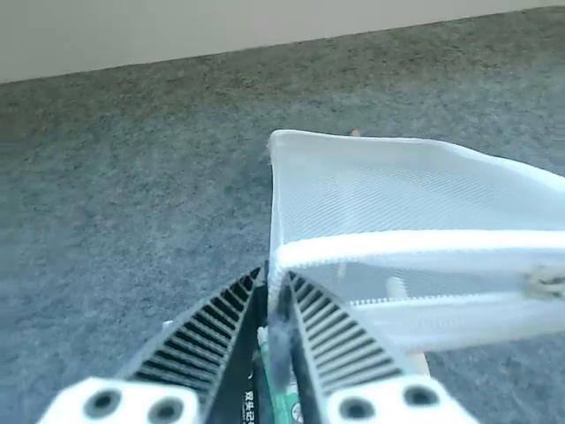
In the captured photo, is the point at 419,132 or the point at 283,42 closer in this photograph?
the point at 419,132

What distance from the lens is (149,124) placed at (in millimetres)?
377

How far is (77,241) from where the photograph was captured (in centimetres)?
29.2

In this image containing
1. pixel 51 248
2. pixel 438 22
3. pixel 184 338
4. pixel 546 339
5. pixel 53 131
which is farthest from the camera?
pixel 438 22

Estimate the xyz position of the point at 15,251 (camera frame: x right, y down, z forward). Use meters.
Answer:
(-0.192, 0.031, 0.290)

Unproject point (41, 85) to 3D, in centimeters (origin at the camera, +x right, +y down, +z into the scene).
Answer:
(-25.9, -13.4, 43.3)

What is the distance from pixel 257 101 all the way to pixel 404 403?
0.353m

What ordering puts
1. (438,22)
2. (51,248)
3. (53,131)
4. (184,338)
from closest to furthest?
(184,338), (51,248), (53,131), (438,22)

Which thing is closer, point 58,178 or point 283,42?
point 58,178

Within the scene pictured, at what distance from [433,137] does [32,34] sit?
0.424 metres

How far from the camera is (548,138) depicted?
332 millimetres

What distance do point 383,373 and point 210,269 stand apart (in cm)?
20.1

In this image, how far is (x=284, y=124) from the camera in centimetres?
36.6

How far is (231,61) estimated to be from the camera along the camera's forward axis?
0.442m

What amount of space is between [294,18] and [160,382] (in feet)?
1.409

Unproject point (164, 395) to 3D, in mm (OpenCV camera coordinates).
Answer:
(-21, 34, 72)

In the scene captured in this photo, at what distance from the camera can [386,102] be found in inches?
14.85

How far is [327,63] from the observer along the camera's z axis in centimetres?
42.8

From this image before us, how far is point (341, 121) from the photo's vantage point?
36.3cm

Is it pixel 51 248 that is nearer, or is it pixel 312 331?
pixel 312 331

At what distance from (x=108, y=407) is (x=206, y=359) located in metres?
0.023

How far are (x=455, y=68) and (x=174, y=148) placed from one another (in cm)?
29.1

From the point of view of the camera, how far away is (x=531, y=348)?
22.3 centimetres
